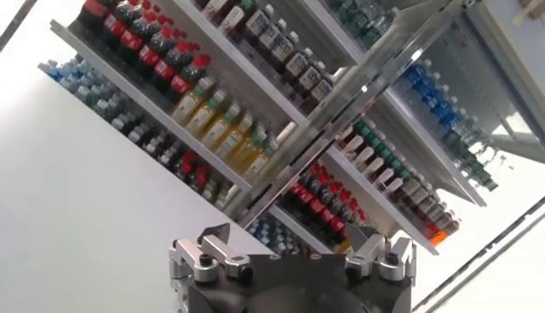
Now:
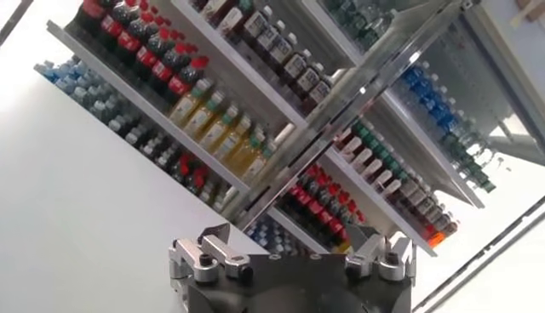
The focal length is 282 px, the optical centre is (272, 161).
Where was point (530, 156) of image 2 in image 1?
[532, 155]
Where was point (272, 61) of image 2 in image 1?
[273, 59]
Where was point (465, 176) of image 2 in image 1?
[467, 174]
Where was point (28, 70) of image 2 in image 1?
[32, 68]
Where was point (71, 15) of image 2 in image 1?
[74, 14]
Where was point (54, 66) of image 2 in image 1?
[58, 65]
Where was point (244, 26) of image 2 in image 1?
[246, 25]
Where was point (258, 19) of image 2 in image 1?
[260, 17]
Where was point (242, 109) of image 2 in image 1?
[244, 107]
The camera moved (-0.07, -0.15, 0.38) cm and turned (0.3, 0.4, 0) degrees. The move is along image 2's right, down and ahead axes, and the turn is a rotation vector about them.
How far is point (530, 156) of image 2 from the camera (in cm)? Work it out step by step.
Match in image 1: (532, 155)
Lens distortion: small
Without the rotation = (532, 155) rotated by (-0.3, -0.4, 0) degrees = (528, 157)
Shift in x = 528 − 530 = -2 px, too small to triangulate
Depth by eye ≈ 145.5 cm
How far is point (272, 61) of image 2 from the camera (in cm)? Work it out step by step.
Match in image 1: (273, 59)
Lens distortion: small
Without the rotation = (273, 59) rotated by (-0.3, -0.4, 0) degrees = (271, 61)
Shift in x = 271 − 272 = -1 px, too small to triangulate
Depth by eye ≈ 109.9 cm
